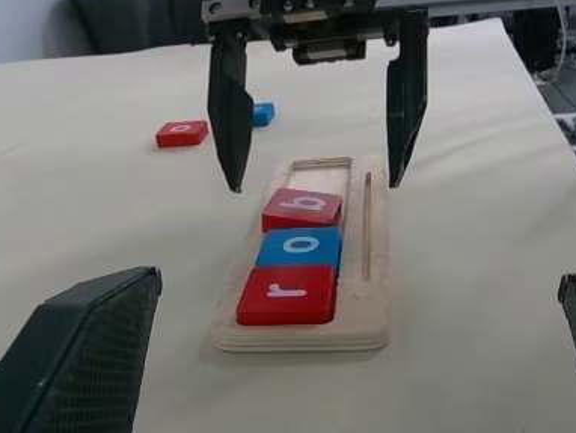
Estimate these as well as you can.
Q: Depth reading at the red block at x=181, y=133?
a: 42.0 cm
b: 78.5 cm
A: a
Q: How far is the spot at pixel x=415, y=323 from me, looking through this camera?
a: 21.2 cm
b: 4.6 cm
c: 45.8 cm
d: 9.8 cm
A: a
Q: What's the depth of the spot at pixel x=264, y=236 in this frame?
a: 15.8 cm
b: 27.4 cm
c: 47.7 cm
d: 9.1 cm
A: b
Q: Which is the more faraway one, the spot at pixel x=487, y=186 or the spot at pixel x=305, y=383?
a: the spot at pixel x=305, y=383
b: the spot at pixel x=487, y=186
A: b
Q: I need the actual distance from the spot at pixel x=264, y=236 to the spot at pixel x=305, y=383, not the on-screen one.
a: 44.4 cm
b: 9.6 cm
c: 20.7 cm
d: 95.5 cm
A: b
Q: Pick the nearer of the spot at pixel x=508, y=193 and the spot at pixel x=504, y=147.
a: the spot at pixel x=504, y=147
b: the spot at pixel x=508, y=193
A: b
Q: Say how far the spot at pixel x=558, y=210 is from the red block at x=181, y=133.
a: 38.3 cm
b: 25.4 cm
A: b
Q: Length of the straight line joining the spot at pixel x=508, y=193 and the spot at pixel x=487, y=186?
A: 1.5 cm.
